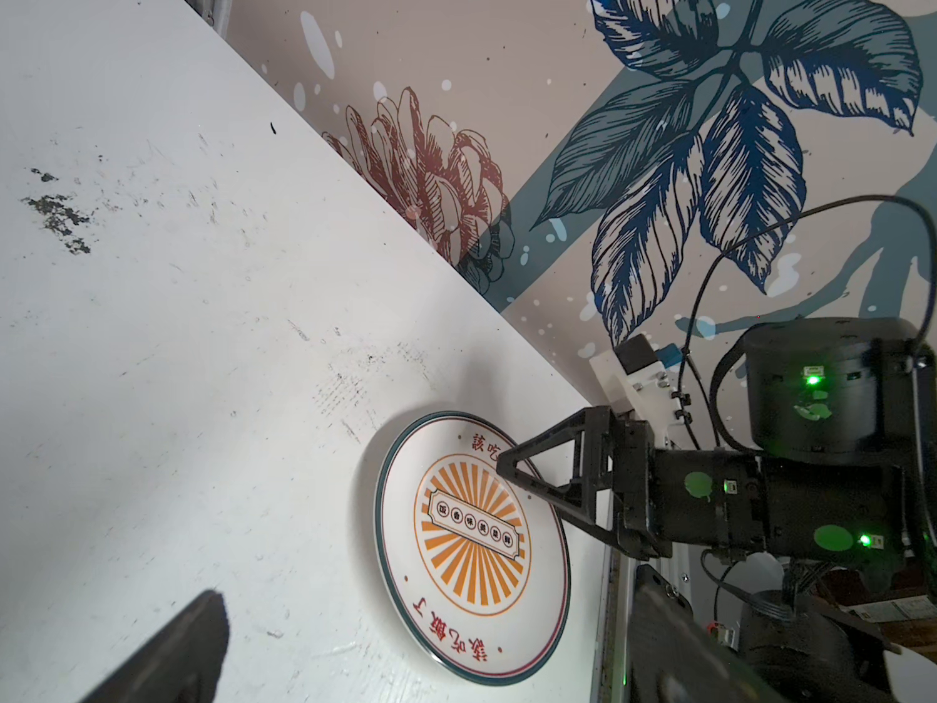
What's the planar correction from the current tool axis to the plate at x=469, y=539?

1.4in right, 6.5in down.

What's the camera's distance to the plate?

12.6in.

